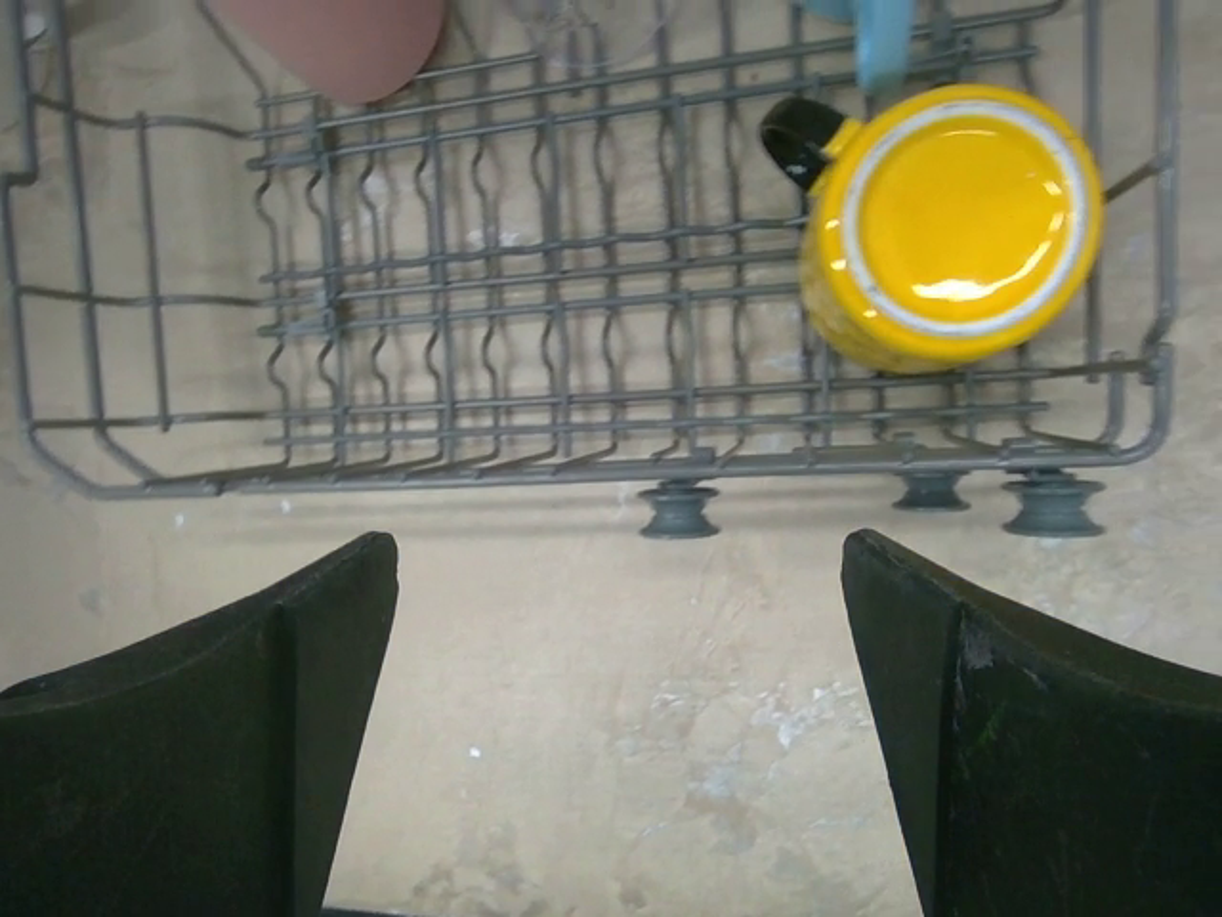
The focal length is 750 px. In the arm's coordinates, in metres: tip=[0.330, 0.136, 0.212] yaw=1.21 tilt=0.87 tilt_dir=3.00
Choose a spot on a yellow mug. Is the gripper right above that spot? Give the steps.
Yellow mug: at (957, 228)
Spot straight below the gripper: (705, 496)
Error right in the picture ~ 0.078 m
Error up in the picture ~ 0.084 m
Picture right, in the arm's axes = (cos(yaw), sin(yaw)) = (cos(1.21), sin(1.21)) = (0.353, 0.936)
Picture up, in the arm's axes = (-sin(yaw), cos(yaw)) = (-0.936, 0.353)
Move = error right * picture right + error up * picture up = 0.078 * (0.353, 0.936) + 0.084 * (-0.936, 0.353) = (-0.051, 0.103) m
Target = tip + move = (0.330, 0.136) + (-0.051, 0.103) = (0.279, 0.239) m
Distance to move = sqrt((-0.051)**2 + 0.103**2) = 0.115 m
Lined up (within 0.02 m)? 0.115 >= 0.02, so no
